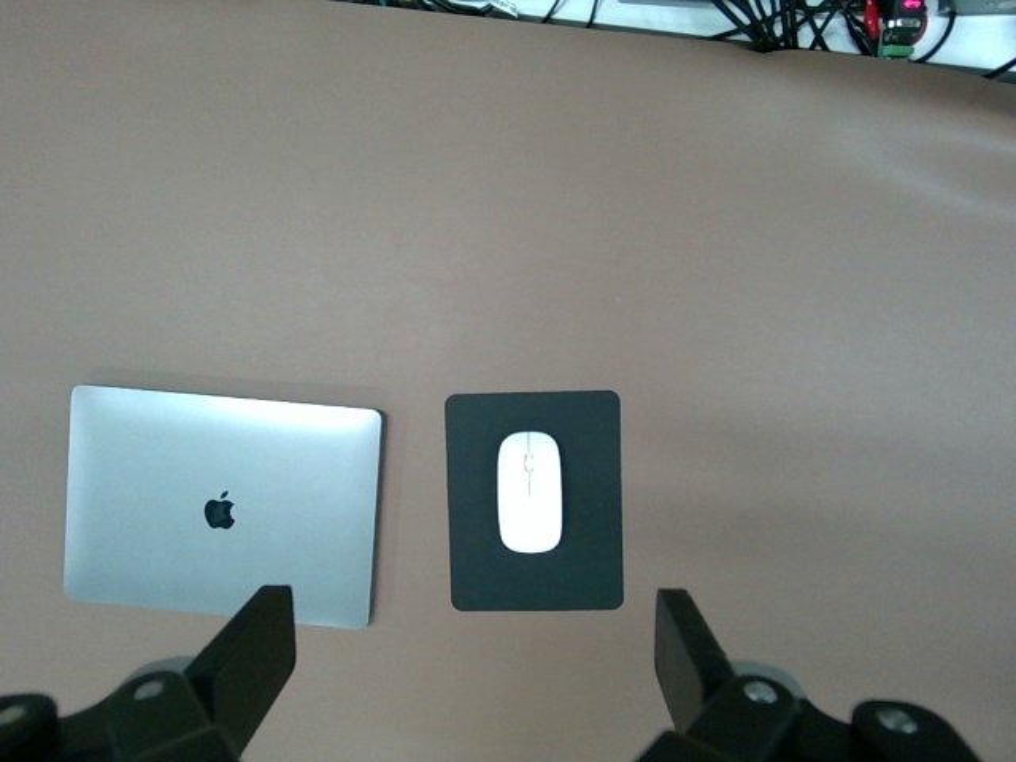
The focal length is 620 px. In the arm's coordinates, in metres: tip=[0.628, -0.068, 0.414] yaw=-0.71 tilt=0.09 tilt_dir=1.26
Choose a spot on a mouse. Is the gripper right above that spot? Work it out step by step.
Mouse: at (527, 456)
Spot straight below the gripper: (518, 453)
Offset right in the picture ≈ 0.008 m
Offset up in the picture ≈ -0.003 m
Picture right, in the arm's axes = (cos(yaw), sin(yaw)) = (cos(-0.71), sin(-0.71)) = (0.758, -0.652)
Picture up, in the arm's axes = (-sin(yaw), cos(yaw)) = (0.652, 0.758)
Move = offset right * picture right + offset up * picture up = 0.008 * (0.758, -0.652) + (-0.003) * (0.652, 0.758) = (0.004, -0.007) m
Target = tip + move = (0.628, -0.068) + (0.004, -0.007) = (0.632, -0.075) m
Length of the move = sqrt(0.004^2 + (-0.007)^2) = 0.008 m
Lined up (within 0.02 m)? 0.008 < 0.02, so yes
